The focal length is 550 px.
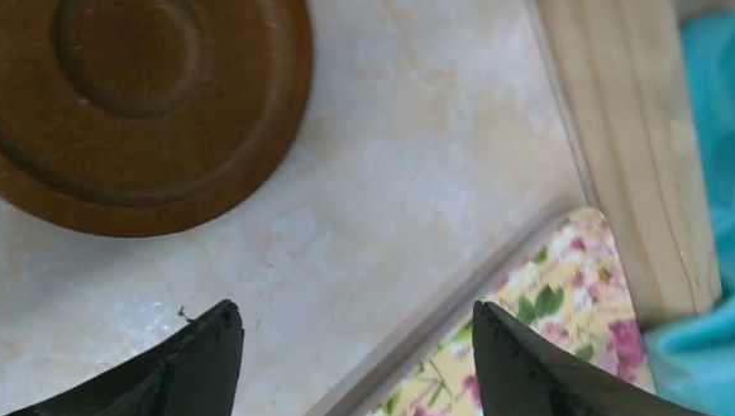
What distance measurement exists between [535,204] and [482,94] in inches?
2.55

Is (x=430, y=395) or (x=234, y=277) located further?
(x=430, y=395)

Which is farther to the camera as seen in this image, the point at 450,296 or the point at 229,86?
the point at 450,296

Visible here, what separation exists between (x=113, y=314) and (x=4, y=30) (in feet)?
0.28

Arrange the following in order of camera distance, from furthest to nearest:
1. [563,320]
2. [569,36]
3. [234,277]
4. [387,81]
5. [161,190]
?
[563,320] → [569,36] → [387,81] → [234,277] → [161,190]

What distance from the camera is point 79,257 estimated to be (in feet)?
0.53

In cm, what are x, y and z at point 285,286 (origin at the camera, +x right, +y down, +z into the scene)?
(-3.0, 2.9, 20.0)

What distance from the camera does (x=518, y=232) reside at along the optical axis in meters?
0.26

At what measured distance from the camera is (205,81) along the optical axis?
165mm

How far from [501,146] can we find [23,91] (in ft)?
0.60

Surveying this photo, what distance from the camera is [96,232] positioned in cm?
15.2

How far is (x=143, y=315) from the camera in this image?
0.17 meters

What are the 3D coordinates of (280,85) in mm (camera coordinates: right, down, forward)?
(-28, -39, 176)

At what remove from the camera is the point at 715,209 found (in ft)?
0.99

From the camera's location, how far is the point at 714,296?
27.3 centimetres

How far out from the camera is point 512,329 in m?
0.12

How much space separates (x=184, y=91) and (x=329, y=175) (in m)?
0.06

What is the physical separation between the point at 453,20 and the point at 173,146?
123 mm

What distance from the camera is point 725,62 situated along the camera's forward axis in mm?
300

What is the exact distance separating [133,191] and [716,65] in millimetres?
302

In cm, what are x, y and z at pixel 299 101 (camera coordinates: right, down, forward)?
(-2.2, -3.4, 17.9)

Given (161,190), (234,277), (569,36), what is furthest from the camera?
(569,36)

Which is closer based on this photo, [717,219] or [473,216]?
[473,216]
